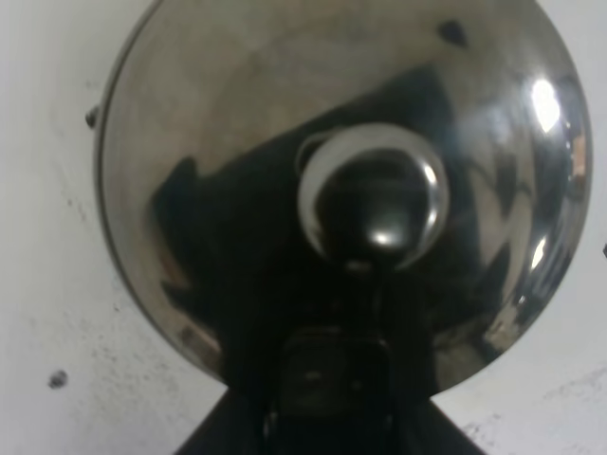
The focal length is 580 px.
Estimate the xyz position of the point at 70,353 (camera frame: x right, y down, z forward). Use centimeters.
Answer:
(-9.8, 5.3, 24.5)

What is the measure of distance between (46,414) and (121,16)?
0.552ft

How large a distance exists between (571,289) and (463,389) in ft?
0.200

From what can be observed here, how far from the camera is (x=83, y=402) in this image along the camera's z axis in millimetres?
247

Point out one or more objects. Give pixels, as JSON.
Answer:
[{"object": "round knob", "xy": [373, 199]}]

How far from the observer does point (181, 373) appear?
246mm

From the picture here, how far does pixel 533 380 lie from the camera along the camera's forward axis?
0.246 metres

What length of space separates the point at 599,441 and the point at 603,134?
0.130 metres

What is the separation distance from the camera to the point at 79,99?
0.763ft

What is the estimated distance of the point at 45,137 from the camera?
234mm

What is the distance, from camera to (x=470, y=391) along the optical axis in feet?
0.808

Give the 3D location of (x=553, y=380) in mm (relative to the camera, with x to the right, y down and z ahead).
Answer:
(106, 65, 246)

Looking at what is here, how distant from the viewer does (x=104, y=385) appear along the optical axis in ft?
0.808

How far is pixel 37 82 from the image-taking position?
0.232 meters

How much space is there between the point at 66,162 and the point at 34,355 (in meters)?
0.083
